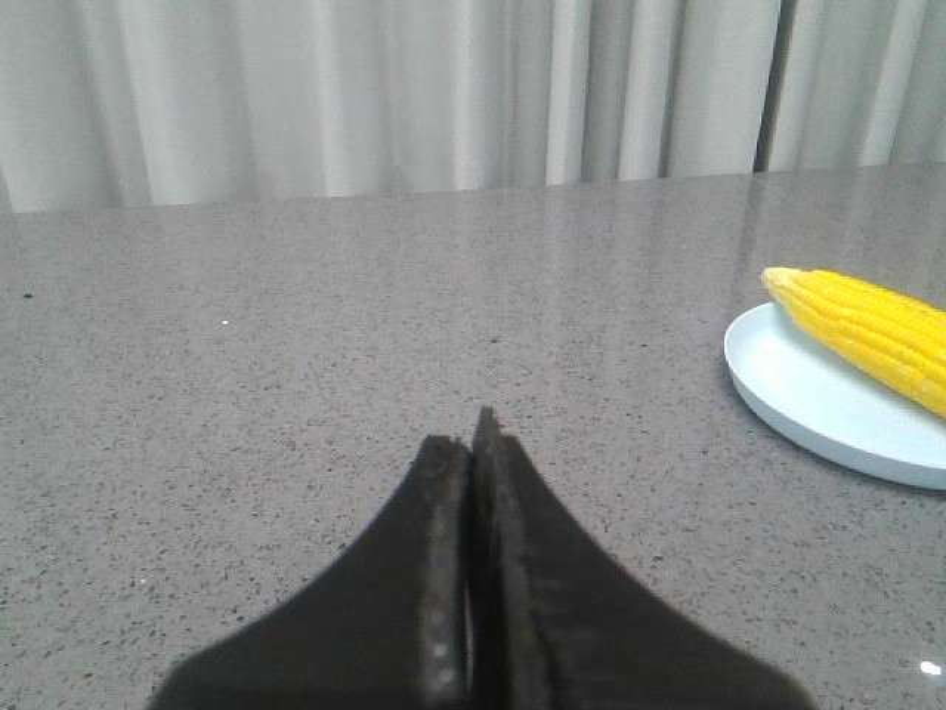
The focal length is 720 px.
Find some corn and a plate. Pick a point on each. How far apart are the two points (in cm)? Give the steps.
Corn: at (874, 333), depth ≈ 40.6 cm
Plate: at (828, 407), depth ≈ 40.2 cm
Offset across the image ≈ 4.9 cm
Depth offset = 40.6 - 40.2 = 0.4 cm
Total distance = √(offset across the image² + depth offset²) = √(4.9² + 0.4²) = 4.9 cm
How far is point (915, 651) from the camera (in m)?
0.268
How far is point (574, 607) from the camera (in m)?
0.071
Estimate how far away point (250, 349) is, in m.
0.474
